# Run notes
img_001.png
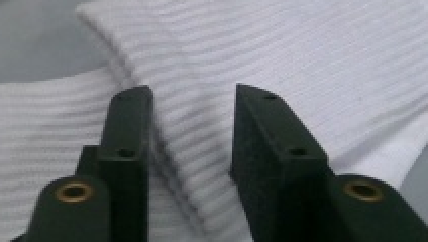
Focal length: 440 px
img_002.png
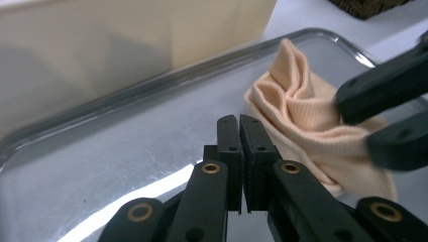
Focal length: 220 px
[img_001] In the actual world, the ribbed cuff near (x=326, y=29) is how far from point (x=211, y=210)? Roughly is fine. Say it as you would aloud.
three inches
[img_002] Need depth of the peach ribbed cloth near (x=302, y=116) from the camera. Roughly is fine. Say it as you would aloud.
four inches
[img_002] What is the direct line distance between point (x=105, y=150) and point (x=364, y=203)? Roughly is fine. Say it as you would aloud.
five inches
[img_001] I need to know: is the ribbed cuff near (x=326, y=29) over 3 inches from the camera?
yes
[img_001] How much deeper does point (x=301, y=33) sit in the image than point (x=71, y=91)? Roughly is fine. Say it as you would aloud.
one inch
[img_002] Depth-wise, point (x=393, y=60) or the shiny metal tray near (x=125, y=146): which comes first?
point (x=393, y=60)
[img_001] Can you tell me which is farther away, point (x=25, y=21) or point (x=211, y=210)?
point (x=25, y=21)
